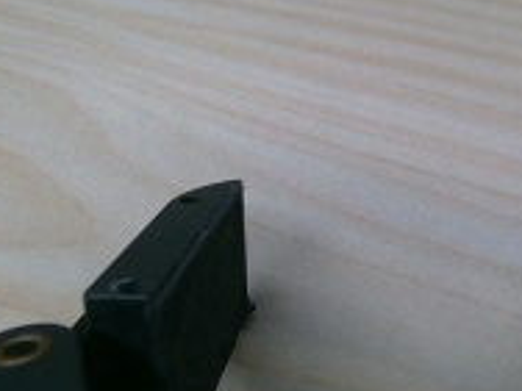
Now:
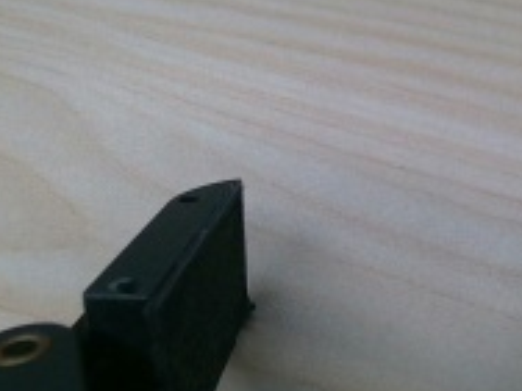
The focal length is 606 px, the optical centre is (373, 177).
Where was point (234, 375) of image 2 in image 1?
[238, 374]
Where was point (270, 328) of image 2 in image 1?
[274, 327]
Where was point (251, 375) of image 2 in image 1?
[256, 374]
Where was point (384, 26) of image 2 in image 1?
[390, 25]
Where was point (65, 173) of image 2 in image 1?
[72, 171]
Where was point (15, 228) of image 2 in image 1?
[22, 227]
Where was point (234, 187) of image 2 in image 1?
on the gripper
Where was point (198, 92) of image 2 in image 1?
[204, 92]
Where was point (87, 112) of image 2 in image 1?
[94, 111]
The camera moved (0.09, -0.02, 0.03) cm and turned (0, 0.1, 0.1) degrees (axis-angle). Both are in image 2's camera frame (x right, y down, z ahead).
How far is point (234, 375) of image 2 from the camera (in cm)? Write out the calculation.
In image 1: (238, 374)
Lens distortion: small
With the camera's turn undone = (238, 374) rotated by (0, -0.1, -0.1) degrees = (237, 374)
Disparity in x = 237 - 234 = 3 px, too small to triangulate
Estimated depth ≈ 9.9 cm
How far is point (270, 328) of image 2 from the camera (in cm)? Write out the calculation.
In image 1: (274, 327)
Lens distortion: small
With the camera's turn undone = (274, 327) rotated by (0, -0.1, -0.1) degrees = (273, 327)
Disparity in x = 273 - 270 = 3 px, too small to triangulate
Estimated depth ≈ 10.3 cm
